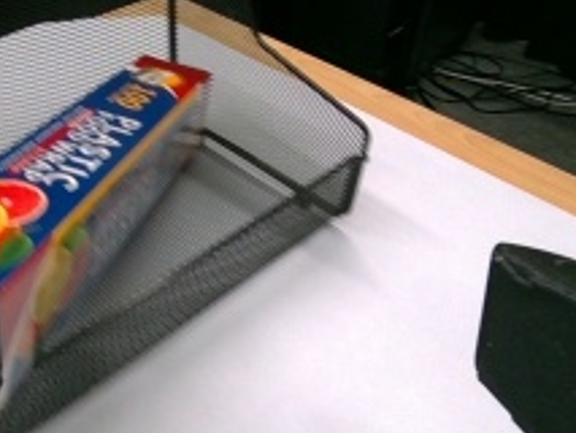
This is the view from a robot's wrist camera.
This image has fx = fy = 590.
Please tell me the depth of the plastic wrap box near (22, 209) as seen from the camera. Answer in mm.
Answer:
225 mm
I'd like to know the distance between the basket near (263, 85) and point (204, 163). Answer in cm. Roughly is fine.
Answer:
8 cm
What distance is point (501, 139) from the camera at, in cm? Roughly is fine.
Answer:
181 cm
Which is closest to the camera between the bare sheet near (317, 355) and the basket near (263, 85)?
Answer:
The bare sheet
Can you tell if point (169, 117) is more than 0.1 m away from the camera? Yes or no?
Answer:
Yes
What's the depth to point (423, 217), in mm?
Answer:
411 mm
